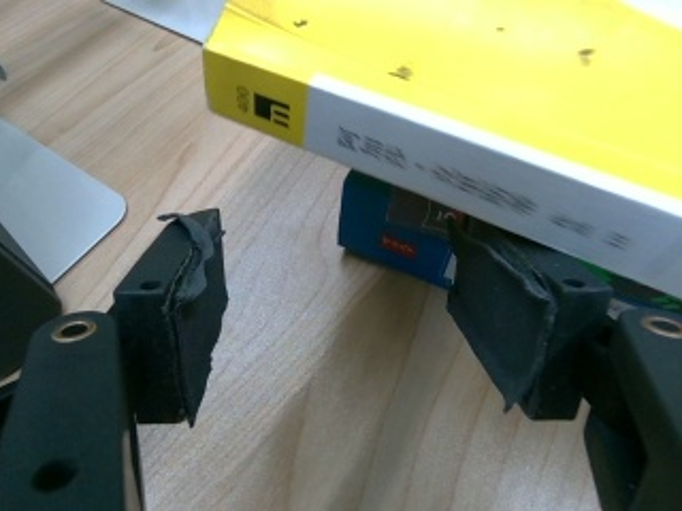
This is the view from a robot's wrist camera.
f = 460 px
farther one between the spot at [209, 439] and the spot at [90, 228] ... spot at [90, 228]
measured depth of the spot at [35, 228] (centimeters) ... 16
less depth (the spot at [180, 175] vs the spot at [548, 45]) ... spot at [548, 45]
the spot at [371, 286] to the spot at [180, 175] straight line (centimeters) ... 9
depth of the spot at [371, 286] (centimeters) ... 15
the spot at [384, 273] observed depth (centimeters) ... 15
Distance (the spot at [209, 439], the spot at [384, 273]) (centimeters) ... 7
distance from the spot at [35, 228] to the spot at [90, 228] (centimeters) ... 2
